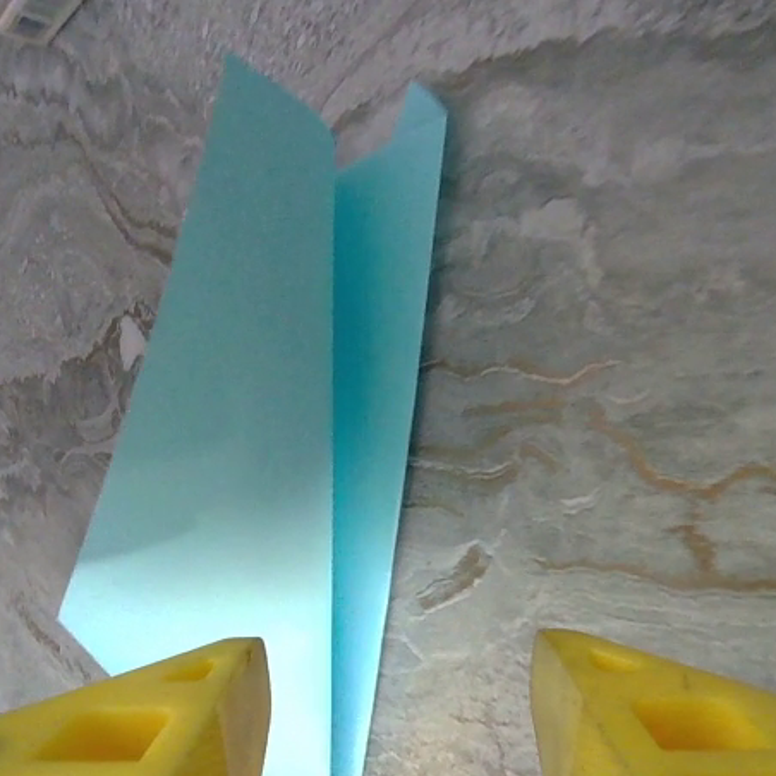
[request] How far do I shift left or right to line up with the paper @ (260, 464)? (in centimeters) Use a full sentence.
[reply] The side-to-side move that centers the gripper on the paper @ (260, 464) is 2.5 centimeters to the left.
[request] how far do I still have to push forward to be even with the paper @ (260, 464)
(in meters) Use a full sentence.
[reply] The axial distance from the jaws to the paper @ (260, 464) is 0.036 meters.
